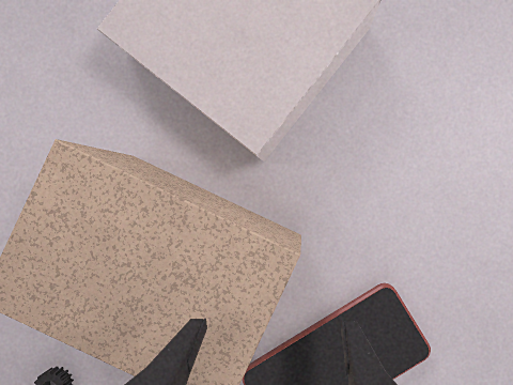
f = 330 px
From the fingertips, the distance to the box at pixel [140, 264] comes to 10.1 centimetres.
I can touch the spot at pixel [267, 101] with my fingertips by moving 1.5 centimetres to the left, 6.8 centimetres up and 13.6 centimetres forward.
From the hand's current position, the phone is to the right.
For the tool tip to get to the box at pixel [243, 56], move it 3.3 centimetres to the left, 9.7 centimetres up and 14.7 centimetres forward.
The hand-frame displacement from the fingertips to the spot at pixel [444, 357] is 12.5 centimetres to the right, 13.3 centimetres down and 10.7 centimetres forward.
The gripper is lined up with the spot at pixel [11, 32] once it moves 23.2 centimetres to the left and 11.6 centimetres up.
